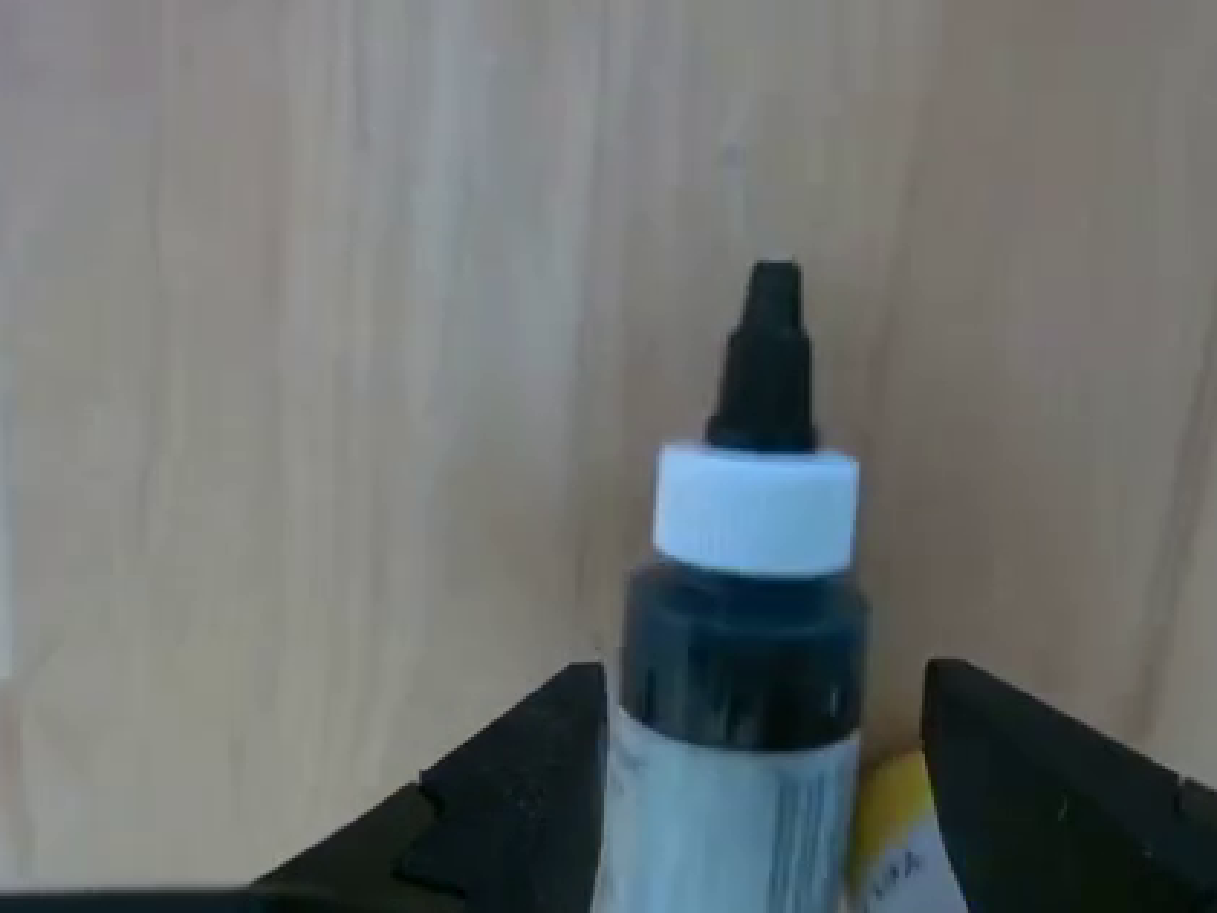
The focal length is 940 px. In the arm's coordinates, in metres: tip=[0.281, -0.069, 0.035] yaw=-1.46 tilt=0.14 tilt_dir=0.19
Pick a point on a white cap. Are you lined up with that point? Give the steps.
White cap: at (758, 507)
Where the gripper would land: (753, 662)
Gap right in the image ≈ 0.000 m
Gap up in the image ≈ 0.020 m
Image right, in the arm's axes = (cos(yaw), sin(yaw)) = (cos(-1.46), sin(-1.46)) = (0.111, -0.994)
Image up, in the arm's axes = (-sin(yaw), cos(yaw)) = (0.994, 0.111)
Move = gap right × image right + gap up × image up = 0.000 × (0.111, -0.994) + 0.020 × (0.994, 0.111) = (0.020, 0.002) m
Target = tip + move = (0.281, -0.069) + (0.020, 0.002) = (0.301, -0.067) m
Distance to move = √(0.020² + 0.002²) = 0.02010 m
Lined up (within 0.02 m)? 0.02010 ≥ 0.02, so no
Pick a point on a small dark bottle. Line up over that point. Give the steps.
Small dark bottle: at (732, 732)
Where the gripper would land: (753, 662)
Gap right in the image ≈ -0.002 m
Gap up in the image ≈ -0.009 m
Image right, in the arm's axes = (cos(yaw), sin(yaw)) = (cos(-1.46), sin(-1.46)) = (0.111, -0.994)
Image up, in the arm's axes = (-sin(yaw), cos(yaw)) = (0.994, 0.111)
Move = gap right × image right + gap up × image up = -0.002 × (0.111, -0.994) + (-0.009) × (0.994, 0.111) = (-0.009, 0.001) m
Target = tip + move = (0.281, -0.069) + (-0.009, 0.001) = (0.272, -0.068) m
Distance to move = √((-0.009)² + 0.001²) = 0.009 m
Lined up to begin with (within 0.02 m)? 0.009 < 0.02, so yes
